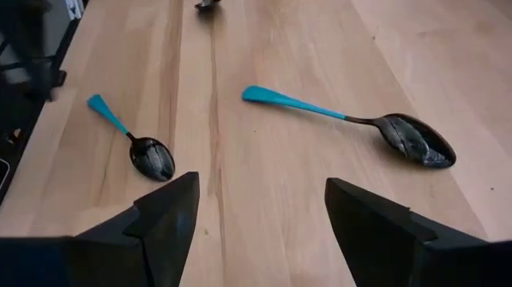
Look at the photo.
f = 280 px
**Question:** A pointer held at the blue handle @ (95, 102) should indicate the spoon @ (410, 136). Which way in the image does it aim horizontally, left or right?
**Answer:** right

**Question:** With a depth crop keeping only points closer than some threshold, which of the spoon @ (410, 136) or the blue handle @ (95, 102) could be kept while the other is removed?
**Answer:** the spoon

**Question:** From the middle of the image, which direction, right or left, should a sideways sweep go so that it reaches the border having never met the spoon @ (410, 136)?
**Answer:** left

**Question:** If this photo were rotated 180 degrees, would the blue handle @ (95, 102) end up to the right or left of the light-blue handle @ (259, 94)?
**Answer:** right

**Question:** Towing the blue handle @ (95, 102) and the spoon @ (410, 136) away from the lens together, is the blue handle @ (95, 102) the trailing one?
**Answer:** no

